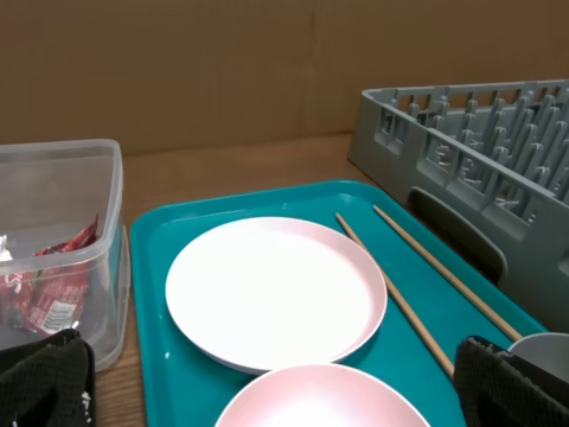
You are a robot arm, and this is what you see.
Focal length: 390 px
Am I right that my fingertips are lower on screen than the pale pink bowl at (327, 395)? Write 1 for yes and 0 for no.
0
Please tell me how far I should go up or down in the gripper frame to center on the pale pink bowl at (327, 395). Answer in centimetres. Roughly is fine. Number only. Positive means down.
12
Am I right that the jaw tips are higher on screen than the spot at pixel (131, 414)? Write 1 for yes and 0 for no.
1
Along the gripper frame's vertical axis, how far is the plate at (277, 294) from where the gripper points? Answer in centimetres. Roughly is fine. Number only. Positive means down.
14
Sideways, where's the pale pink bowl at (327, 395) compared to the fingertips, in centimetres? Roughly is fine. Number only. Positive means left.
-3
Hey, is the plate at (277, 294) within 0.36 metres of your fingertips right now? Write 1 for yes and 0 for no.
1
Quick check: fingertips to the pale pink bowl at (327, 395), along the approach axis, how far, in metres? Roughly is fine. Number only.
0.09
